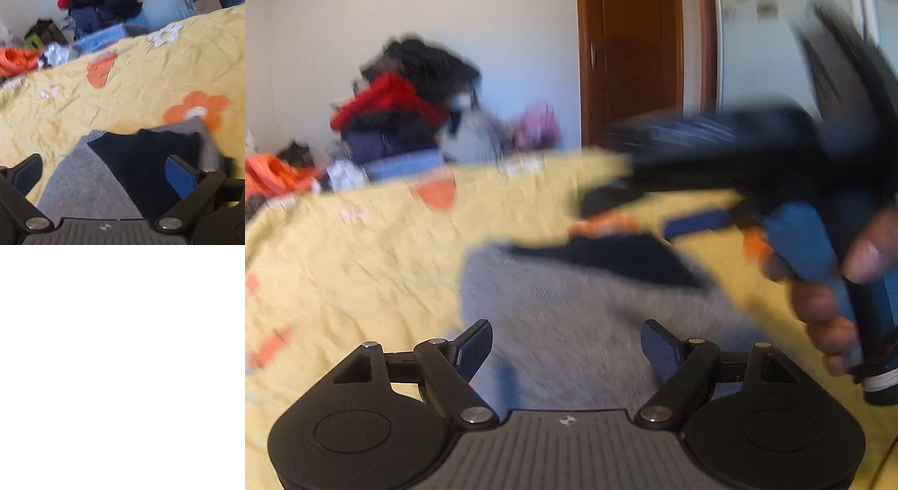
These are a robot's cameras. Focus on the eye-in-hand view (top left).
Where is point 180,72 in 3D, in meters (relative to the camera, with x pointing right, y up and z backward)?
(0.108, 0.091, -0.401)

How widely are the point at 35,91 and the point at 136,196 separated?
56.6 cm

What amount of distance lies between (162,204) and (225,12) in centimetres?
49.6

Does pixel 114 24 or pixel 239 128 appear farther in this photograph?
pixel 114 24

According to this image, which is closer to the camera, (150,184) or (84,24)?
(150,184)

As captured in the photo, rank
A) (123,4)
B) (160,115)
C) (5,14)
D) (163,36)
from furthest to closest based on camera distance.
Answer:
(5,14) > (123,4) > (163,36) > (160,115)

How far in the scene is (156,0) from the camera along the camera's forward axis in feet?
4.914

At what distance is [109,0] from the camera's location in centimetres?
142.6

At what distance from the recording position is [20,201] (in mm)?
66

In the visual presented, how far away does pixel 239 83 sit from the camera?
0.302 m

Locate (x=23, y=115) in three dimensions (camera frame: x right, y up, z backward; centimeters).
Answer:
(-27.2, 1.5, -58.1)

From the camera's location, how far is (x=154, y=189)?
0.206m

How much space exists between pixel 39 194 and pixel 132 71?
1.025 feet

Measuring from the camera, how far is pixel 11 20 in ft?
7.758

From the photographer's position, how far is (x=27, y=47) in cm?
224.5

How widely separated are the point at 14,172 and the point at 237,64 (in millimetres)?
357

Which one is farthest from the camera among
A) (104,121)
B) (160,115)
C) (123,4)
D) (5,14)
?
(5,14)

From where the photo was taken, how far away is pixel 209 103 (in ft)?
1.002

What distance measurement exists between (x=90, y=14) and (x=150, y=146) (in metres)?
1.487

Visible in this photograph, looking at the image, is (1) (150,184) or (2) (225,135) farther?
(2) (225,135)

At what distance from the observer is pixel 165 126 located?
0.920ft

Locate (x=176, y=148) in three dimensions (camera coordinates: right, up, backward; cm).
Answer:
(5.7, -2.7, -23.2)

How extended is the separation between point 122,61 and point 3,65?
68.2 centimetres
